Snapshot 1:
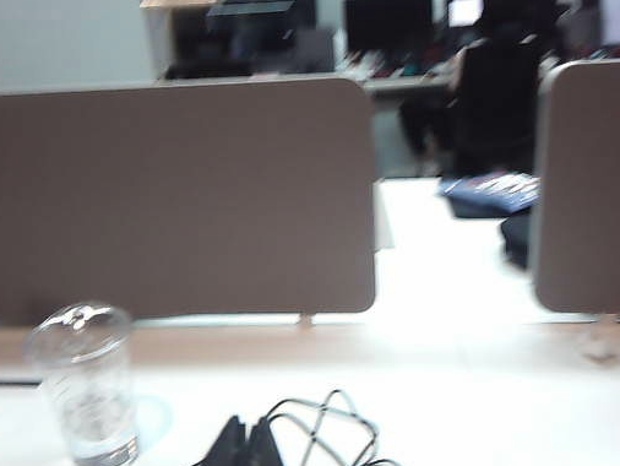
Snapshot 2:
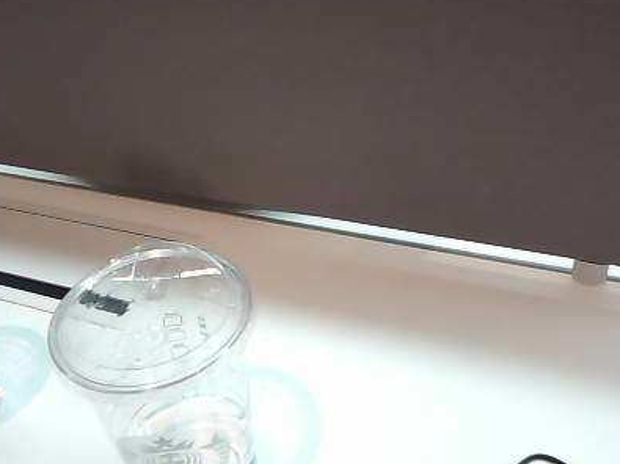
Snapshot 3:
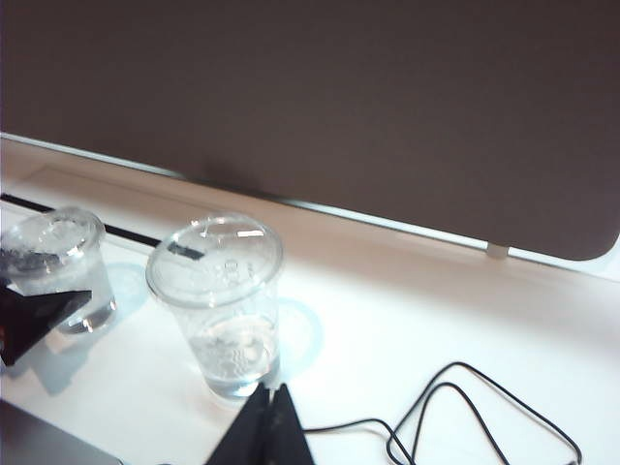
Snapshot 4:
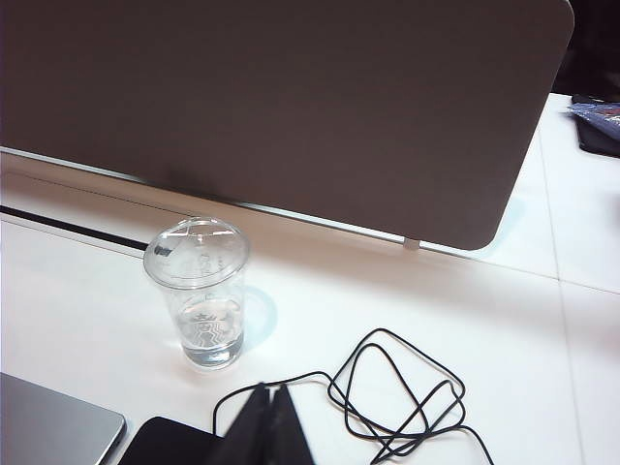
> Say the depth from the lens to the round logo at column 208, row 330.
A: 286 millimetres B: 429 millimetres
B
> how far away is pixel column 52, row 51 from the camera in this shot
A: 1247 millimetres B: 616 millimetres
B
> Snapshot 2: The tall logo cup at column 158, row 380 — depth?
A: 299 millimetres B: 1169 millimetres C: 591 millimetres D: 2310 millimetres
A
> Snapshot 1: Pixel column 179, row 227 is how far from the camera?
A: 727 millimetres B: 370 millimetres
A
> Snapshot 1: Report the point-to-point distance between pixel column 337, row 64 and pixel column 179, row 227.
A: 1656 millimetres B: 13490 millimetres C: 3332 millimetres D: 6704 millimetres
C
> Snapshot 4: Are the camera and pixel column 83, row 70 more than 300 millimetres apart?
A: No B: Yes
B
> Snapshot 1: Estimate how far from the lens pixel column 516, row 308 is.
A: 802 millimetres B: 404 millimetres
A
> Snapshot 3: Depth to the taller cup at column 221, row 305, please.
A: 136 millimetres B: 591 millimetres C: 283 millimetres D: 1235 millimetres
C
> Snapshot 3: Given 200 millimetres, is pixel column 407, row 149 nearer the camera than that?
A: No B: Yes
A
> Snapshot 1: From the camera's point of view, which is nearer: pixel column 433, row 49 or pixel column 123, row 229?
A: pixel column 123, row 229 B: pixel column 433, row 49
A
